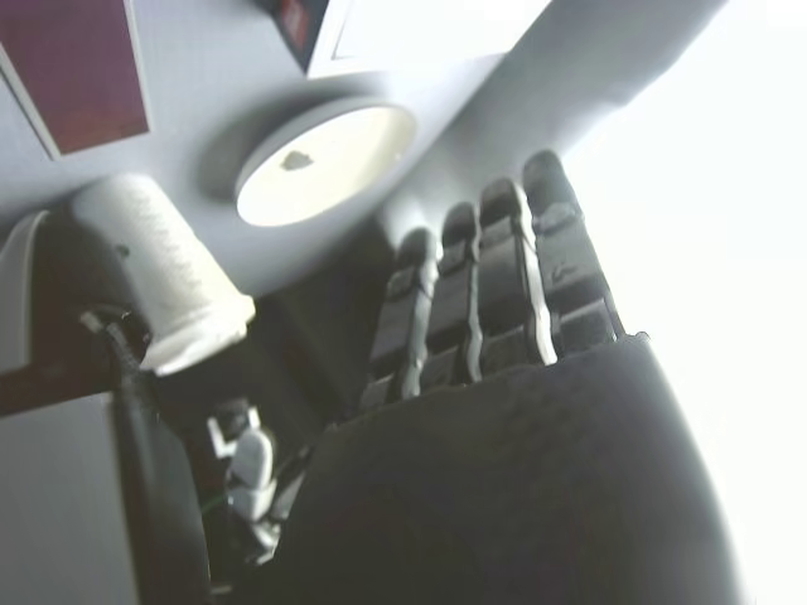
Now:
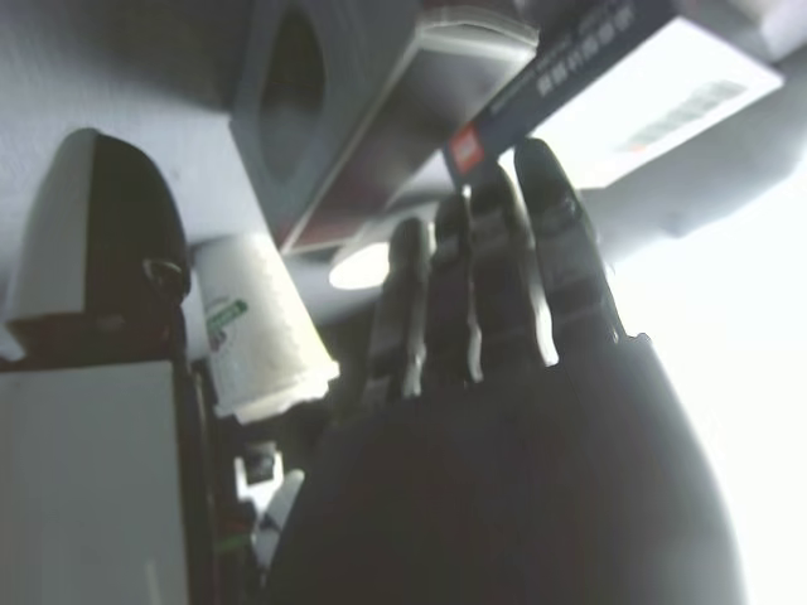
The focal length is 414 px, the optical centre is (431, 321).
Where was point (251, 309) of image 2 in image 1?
[133, 253]
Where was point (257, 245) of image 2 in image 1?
[132, 185]
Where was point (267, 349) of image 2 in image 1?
[157, 290]
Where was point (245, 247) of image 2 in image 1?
[117, 190]
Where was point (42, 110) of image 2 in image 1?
out of view
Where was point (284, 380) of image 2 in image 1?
[180, 319]
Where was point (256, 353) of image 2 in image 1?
[146, 296]
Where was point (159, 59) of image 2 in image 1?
out of view
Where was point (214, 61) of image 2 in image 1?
out of view
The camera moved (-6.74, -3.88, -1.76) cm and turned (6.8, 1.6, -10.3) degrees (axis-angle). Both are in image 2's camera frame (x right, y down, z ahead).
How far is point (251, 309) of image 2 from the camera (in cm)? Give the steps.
Same point in image 1: (133, 253)
Lens distortion: small
With the camera's turn undone = (133, 253) rotated by (-6.8, -1.6, 10.3) degrees = (134, 249)
Disparity in x = 134 - 251 = -117 px
Pixels from centre = 134 - 431 = -297 px
Depth = (focal length · move right - pixels from centre · move ahead) / disparity = (414 · (-6.74) - (-297) · (-1.76)) / (-117) = (-2790.36 - 522.72) / (-117) = -3313.08 / (-117) = 28.3 cm
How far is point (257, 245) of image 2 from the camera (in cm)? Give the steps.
Same point in image 1: (132, 185)
Lens distortion: small
With the camera's turn undone = (132, 185) rotated by (-6.8, -1.6, 10.3) degrees = (151, 185)
Disparity in x = 151 - 257 = -106 px
Pixels from centre = 151 - 431 = -280 px
Depth = (focal length · move right - pixels from centre · move ahead) / disparity = (414 · (-6.74) - (-280) · (-1.76)) / (-106) = (-2790.36 - 492.8) / (-106) = -3283.16 / (-106) = 31.0 cm
